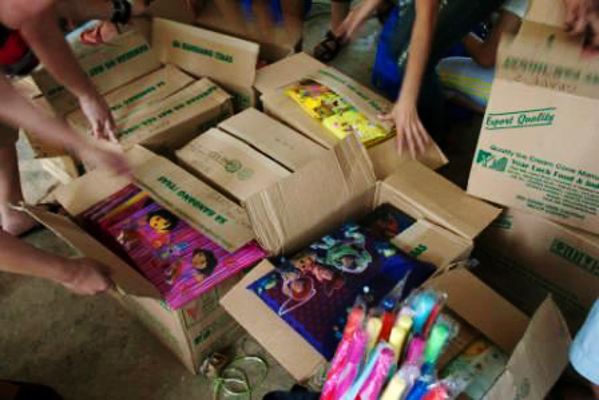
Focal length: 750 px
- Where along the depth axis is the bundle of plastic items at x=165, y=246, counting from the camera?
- 1.58 meters
